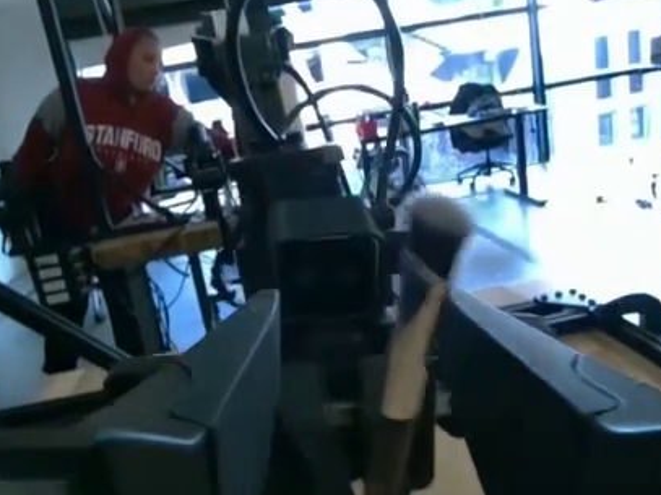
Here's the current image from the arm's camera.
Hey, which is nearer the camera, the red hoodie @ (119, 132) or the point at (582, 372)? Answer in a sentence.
When the red hoodie @ (119, 132) and the point at (582, 372) are compared by distance to the camera, the closer is the point at (582, 372).
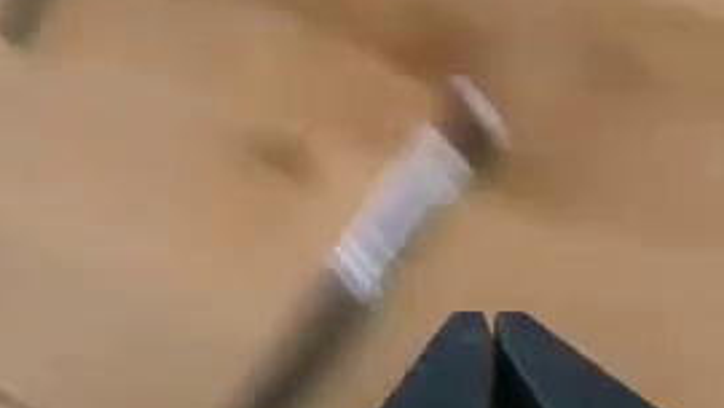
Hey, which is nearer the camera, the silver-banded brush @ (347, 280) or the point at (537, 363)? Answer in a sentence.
When the silver-banded brush @ (347, 280) and the point at (537, 363) are compared by distance to the camera, the closer is the point at (537, 363).
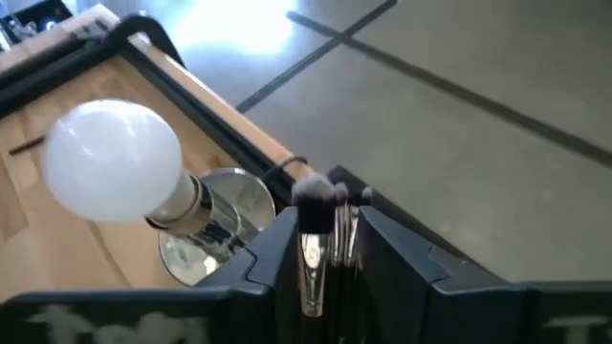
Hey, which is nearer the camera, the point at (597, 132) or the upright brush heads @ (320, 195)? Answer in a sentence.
When the point at (597, 132) and the upright brush heads @ (320, 195) are compared by distance to the camera, the closer is the upright brush heads @ (320, 195).
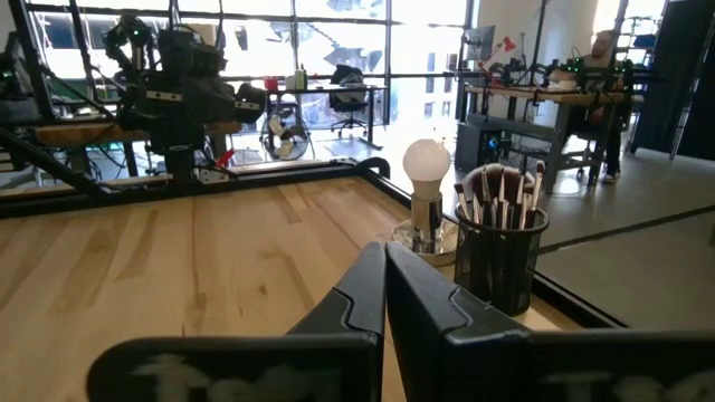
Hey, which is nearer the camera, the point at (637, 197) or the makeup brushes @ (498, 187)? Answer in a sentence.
When the point at (637, 197) and the makeup brushes @ (498, 187) are compared by distance to the camera, the closer is the makeup brushes @ (498, 187).
